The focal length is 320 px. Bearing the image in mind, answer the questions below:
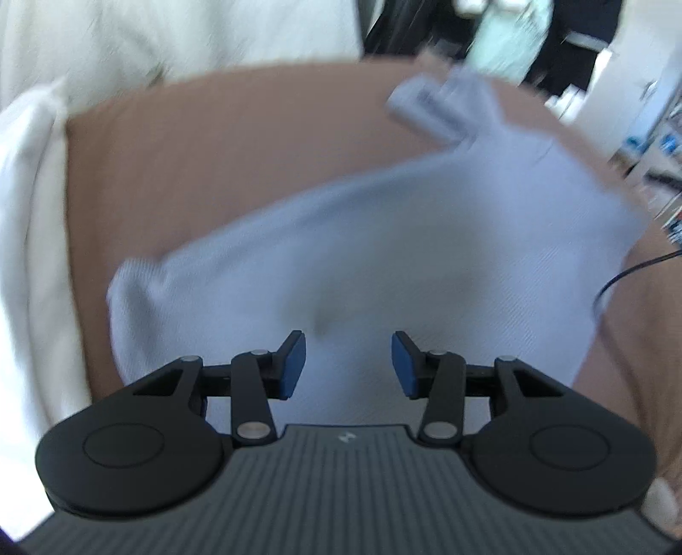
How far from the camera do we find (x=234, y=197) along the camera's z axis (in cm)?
26.6

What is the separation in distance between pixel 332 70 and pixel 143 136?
0.321 m

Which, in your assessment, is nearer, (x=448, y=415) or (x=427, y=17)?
(x=448, y=415)

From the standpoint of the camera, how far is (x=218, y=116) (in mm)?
331

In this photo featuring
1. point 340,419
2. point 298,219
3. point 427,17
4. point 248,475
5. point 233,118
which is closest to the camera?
point 248,475

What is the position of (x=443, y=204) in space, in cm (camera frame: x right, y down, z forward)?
(10.1, -6.4, 29.9)

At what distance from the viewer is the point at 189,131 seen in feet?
1.010

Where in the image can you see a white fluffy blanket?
[29,213]

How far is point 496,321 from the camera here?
24.0cm

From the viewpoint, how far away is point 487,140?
38.1cm

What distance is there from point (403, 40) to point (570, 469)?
99.5cm

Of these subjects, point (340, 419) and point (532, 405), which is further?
point (340, 419)

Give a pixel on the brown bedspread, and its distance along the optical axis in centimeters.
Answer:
(221, 141), 30.5 centimeters

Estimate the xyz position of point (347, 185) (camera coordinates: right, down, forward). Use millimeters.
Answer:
(6, -77, 286)

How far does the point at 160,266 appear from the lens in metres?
0.215

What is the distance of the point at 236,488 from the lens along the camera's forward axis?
0.146ft

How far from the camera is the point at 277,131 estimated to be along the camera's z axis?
33.0cm

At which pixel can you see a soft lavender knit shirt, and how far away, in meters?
(425,255), 0.262 meters

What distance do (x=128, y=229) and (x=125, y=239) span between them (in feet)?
0.036

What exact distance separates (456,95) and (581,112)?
96.20 inches
